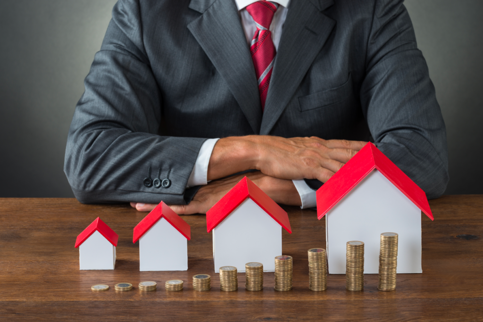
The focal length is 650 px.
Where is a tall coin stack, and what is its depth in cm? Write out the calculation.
Location: (387, 261)
Edges: (386, 290), (389, 233)
Apparent size = √((389 − 386)² + (290 − 233)²) = 57 px
Physical size ≈ 7.1 cm
Distance from the camera = focal length × physical size / apparent size = 650 × 7.1 / 57 = 81.0 cm
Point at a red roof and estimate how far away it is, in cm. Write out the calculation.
Location: (360, 173)
Edges: (317, 191), (422, 189)
Apparent size = √((422 − 317)² + (191 − 189)²) = 105 px
Physical size ≈ 13.7 cm
Distance from the camera = focal length × physical size / apparent size = 650 × 13.7 / 105 = 84.8 cm
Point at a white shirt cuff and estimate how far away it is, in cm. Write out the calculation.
Location: (202, 164)
Edges: (193, 186), (212, 138)
Apparent size = √((212 − 193)² + (186 − 138)²) = 52 px
Physical size ≈ 9.2 cm
Distance from the camera = focal length × physical size / apparent size = 650 × 9.2 / 52 = 115.0 cm
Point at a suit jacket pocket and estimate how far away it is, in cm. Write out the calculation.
Location: (326, 97)
Edges: (299, 106), (351, 87)
Apparent size = √((351 − 299)² + (106 − 87)²) = 55 px
Physical size ≈ 11.9 cm
Distance from the camera = focal length × physical size / apparent size = 650 × 11.9 / 55 = 140.6 cm
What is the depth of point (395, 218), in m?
0.833
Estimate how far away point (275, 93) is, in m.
1.376
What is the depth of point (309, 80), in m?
1.407
